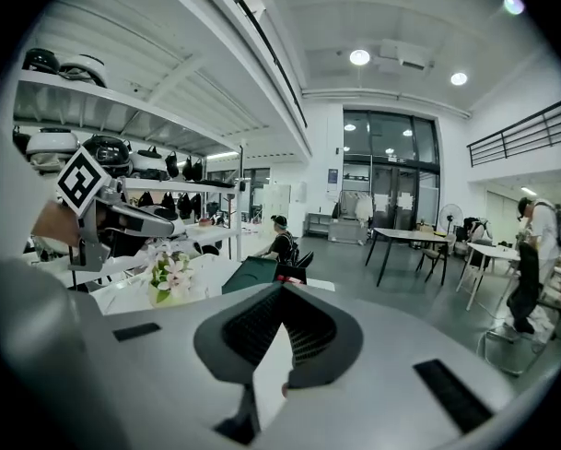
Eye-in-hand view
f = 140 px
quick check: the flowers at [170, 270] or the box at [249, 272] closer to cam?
The flowers
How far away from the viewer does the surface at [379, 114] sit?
3.51 meters
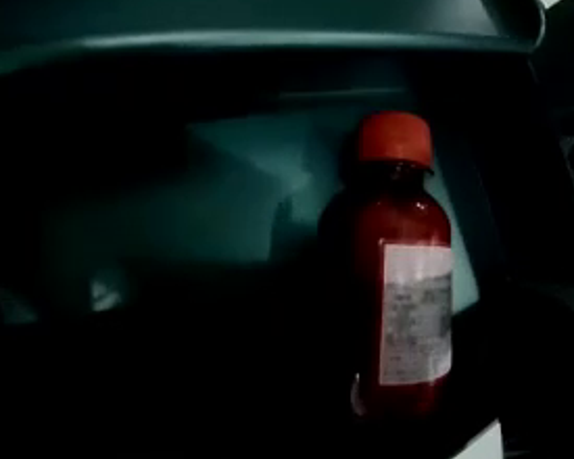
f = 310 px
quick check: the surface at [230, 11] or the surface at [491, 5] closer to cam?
The surface at [230, 11]
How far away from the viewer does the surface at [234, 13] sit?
0.08 meters
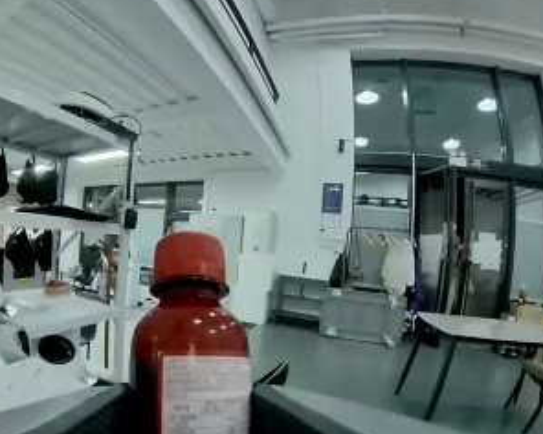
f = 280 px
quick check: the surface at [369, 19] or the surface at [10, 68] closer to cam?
The surface at [10, 68]
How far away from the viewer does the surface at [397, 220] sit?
4.51 meters
